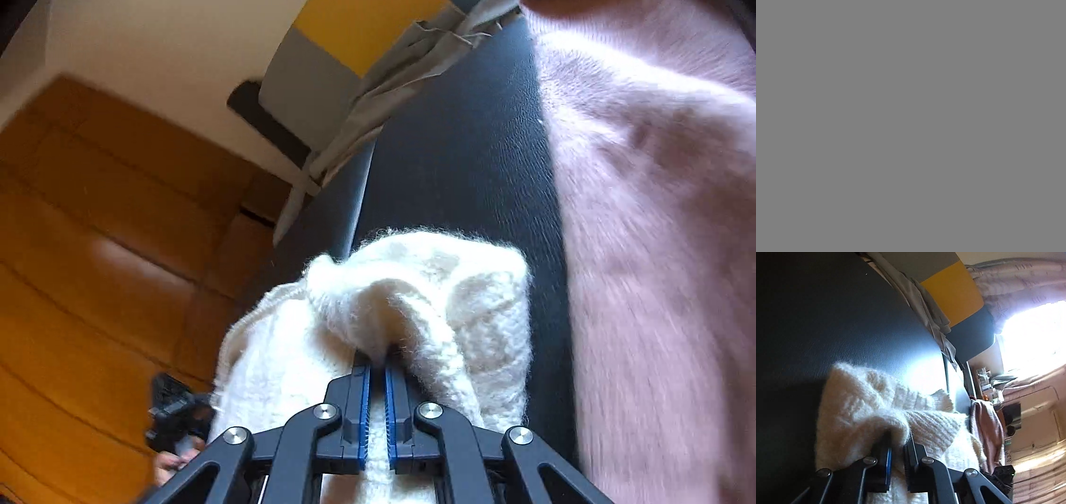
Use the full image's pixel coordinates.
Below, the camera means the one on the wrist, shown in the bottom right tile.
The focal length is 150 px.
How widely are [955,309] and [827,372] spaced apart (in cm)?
96.4

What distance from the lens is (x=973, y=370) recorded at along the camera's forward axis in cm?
152.4

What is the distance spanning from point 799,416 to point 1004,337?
1.691m

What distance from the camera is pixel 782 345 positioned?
8.7 centimetres

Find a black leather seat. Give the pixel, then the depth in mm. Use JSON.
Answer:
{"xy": [804, 322], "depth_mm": 112}

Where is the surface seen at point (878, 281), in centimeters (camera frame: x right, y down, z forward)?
(-6.9, -23.6, 29.0)

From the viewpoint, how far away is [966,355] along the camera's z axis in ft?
3.630

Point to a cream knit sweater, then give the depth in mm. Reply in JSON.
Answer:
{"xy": [861, 407], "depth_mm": 108}

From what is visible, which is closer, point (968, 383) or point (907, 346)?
point (907, 346)

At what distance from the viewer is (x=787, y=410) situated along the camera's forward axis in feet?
0.256

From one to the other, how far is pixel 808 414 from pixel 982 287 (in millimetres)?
1222

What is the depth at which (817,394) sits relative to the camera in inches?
4.15

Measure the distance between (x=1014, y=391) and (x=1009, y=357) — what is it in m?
0.438

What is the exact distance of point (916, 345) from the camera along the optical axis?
317 mm

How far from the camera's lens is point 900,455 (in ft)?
0.320

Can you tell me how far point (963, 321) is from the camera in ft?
3.049

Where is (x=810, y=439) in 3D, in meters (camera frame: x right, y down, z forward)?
(-0.077, 0.046, 0.086)

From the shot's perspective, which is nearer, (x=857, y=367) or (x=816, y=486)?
(x=816, y=486)

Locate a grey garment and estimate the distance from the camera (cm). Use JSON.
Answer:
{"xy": [923, 298], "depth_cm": 75.7}

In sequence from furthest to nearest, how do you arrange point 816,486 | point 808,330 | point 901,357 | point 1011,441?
point 1011,441 > point 901,357 > point 808,330 > point 816,486
